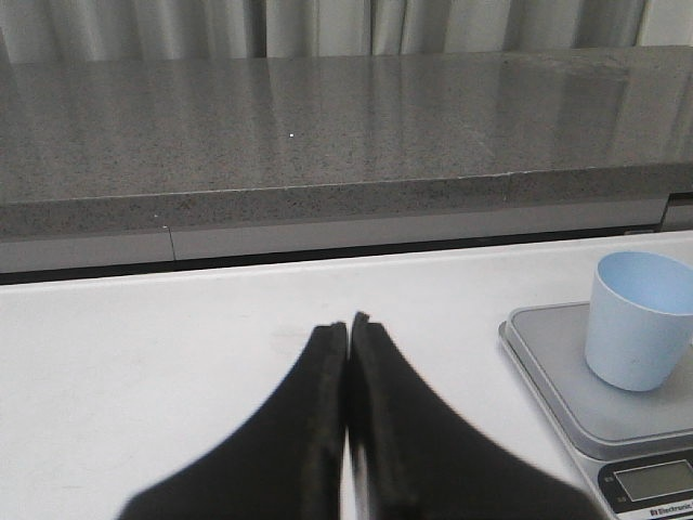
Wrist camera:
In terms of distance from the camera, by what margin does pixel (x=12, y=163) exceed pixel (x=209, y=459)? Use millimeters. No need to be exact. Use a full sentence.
Seen from the camera, pixel (x=12, y=163) lies further off than pixel (x=209, y=459) by about 538 millimeters.
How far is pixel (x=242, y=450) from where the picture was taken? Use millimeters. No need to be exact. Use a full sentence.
The range from the camera to pixel (x=242, y=450) is 70 millimeters.
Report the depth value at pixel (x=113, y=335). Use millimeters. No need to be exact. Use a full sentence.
The distance from the camera to pixel (x=113, y=335) is 497 millimeters.
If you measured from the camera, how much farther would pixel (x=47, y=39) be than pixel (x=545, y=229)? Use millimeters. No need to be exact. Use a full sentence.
From the camera, pixel (x=47, y=39) is more distant than pixel (x=545, y=229) by 387 millimeters.
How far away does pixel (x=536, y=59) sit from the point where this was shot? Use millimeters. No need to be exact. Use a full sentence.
In camera coordinates, pixel (x=536, y=59) has a depth of 1080 millimeters.
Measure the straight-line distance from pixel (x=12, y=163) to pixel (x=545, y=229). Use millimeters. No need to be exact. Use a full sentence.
From pixel (x=12, y=163) to pixel (x=545, y=229) it is 624 millimeters.
